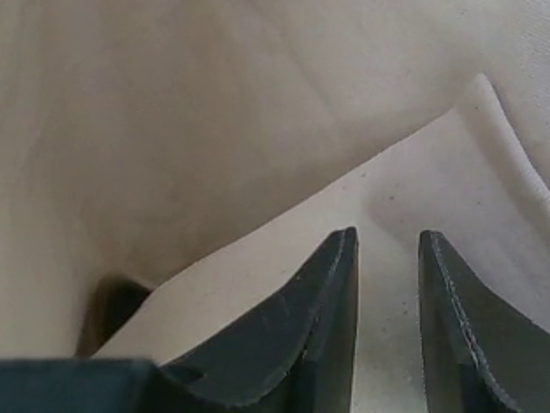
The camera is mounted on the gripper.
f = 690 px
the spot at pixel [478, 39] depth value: 15 centimetres.
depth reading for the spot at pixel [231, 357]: 8 centimetres.
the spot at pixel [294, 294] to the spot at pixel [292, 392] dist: 4 centimetres.
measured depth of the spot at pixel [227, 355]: 8 centimetres.
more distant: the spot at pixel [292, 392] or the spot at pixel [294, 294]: The spot at pixel [294, 294].
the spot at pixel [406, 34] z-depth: 16 centimetres.
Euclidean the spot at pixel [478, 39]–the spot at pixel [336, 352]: 8 centimetres.
